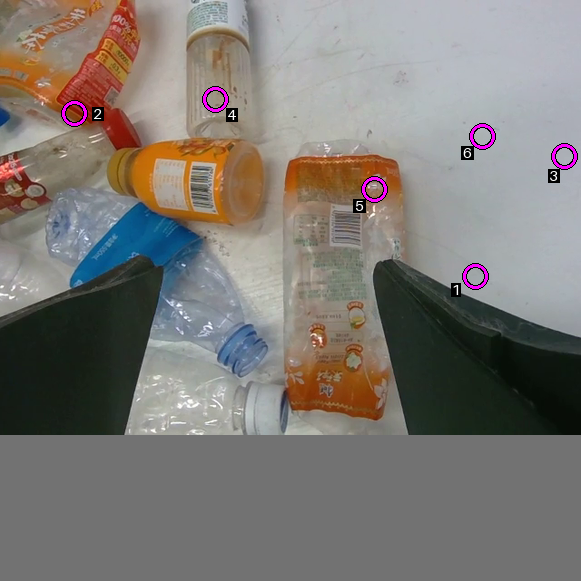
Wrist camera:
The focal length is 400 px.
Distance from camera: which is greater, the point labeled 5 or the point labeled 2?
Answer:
The point labeled 2.
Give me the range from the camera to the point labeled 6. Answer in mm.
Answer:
About 307 mm.
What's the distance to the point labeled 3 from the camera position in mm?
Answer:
About 294 mm.
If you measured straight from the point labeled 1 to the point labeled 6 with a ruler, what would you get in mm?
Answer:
About 108 mm.
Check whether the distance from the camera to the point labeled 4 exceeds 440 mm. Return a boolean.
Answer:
False
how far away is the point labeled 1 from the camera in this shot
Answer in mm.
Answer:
About 281 mm.
